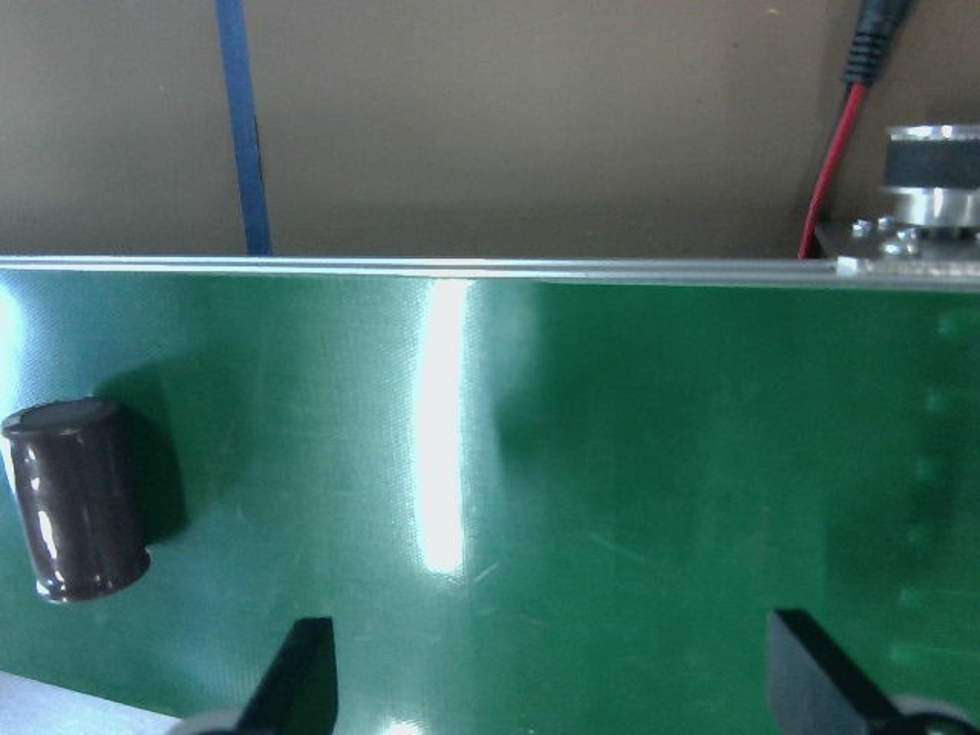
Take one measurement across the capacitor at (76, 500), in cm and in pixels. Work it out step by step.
True size ≈ 5.6 cm
Edge pixels: (58, 401), (94, 597)
Apparent size = √((94 - 58)² + (597 - 401)²) = 199 px
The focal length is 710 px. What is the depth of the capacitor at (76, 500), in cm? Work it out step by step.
Distance = focal length × true size / apparent size = 710 × 5.6 / 199 = 20.0 cm
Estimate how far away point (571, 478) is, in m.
0.169
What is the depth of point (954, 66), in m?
0.179
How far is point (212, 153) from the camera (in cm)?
25.1
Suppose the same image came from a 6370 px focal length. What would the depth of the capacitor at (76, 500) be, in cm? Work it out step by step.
Distance = focal length × true size / apparent size = 6370 × 5.6 / 199 = 179.3 cm
